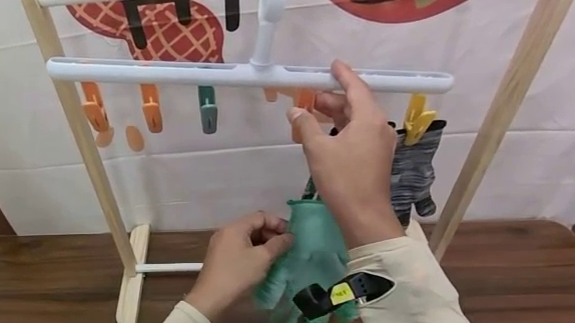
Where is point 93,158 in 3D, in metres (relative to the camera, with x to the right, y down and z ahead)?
(-0.215, -0.007, 0.513)

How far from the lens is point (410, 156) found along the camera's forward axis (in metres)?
0.573

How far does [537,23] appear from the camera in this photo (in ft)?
1.583

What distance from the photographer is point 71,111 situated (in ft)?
1.502

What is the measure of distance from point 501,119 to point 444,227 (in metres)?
0.186

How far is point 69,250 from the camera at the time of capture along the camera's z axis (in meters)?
0.746

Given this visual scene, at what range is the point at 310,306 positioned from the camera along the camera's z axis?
0.393 m

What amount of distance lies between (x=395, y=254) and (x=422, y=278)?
26 mm

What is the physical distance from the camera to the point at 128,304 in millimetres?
629

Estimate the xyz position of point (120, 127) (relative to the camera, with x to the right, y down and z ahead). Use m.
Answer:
(-0.230, -0.056, 0.652)

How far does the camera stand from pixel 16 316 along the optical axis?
0.608m

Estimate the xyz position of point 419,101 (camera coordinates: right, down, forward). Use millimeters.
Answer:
(123, -61, 526)

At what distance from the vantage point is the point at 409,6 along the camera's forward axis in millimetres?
627

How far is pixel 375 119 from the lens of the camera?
0.413 m

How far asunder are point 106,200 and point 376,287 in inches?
13.47
